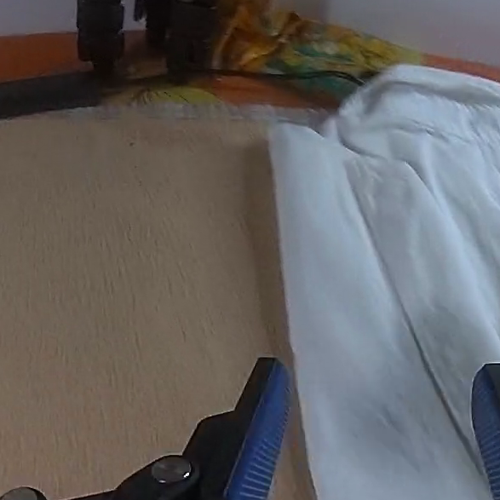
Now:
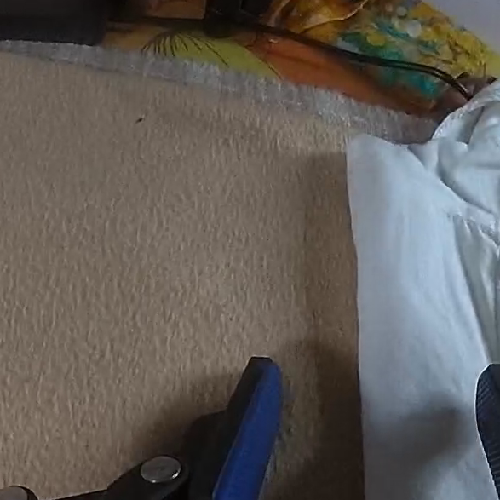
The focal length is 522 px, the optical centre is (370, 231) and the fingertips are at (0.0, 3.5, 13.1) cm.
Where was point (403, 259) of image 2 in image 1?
[305, 196]
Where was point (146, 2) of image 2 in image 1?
[127, 71]
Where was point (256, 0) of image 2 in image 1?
[198, 53]
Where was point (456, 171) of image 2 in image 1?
[351, 136]
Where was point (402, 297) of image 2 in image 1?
[308, 224]
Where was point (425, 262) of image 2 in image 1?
[320, 195]
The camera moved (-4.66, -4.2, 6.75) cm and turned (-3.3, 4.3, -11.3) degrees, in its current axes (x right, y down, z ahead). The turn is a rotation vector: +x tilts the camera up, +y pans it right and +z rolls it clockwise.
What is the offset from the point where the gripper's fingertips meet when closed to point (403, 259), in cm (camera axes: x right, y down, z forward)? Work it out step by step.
In image 1: (305, 196)
Lens distortion: small
With the camera's turn undone = (305, 196) rotated by (3.3, -4.3, 11.3) degrees = (276, 149)
Shift in x = 276 − 403 = -127 px
Pixels from centre = 276 − 370 = -94 px
Depth = (focal length × move right − pixels from centre × move ahead) / shift = (522 × (-4.66) − (-94) × 6.75) / (-127) = (-2432.52 − (-634.5)) / (-127) = -1798.02 / (-127) = 14.2 cm
Right of the camera = (x − centre x) × depth / focal length = (403 − 370) × 14.2 / 522 = 0.9 cm
Down from the camera = (y − centre y) × depth / focal length = (259 − 231) × 14.2 / 522 = 0.8 cm
From the fingertips = (right, down, depth) − fingertips = (0.9, 0.8, 14.2) − (0.0, 3.5, 13.1) = (0.9, -2.7, 1.1) cm
Between the fingers? no
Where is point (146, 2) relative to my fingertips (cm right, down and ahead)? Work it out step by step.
In image 1: (127, 71)
Lens distortion: too large to triangulate
Depth ≈ 17.4 cm
Right of the camera ≈ -8.6 cm
Down from the camera ≈ -8.8 cm
From the fingertips = (right, down, depth) − fingertips = (-8.6, -8.8, 17.4) − (0.0, 3.5, 13.1) = (-8.6, -12.3, 4.3) cm
Between the fingers? no
